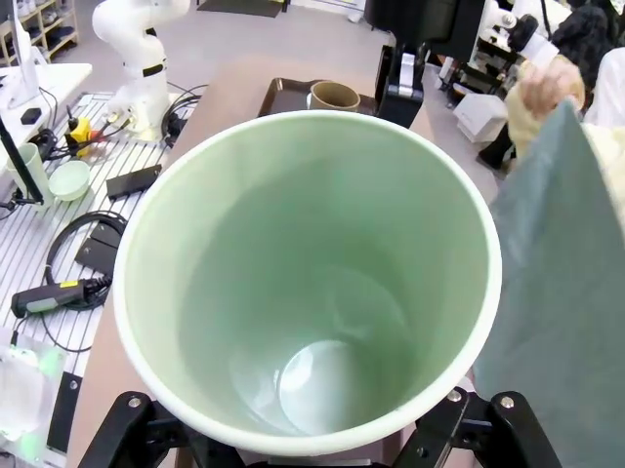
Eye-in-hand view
Q1. What's the z-distance of the point at (69, 241) from the camera? Report lengths in centimetres.
A1. 66.1 centimetres

Q2. I'm trying to tell which is farther from the camera, the bench at (60, 253) or the point at (74, 52).
A2. the point at (74, 52)

Q3. Check: the point at (51, 185) nearer than 100 centimetres to camera?
A3. yes

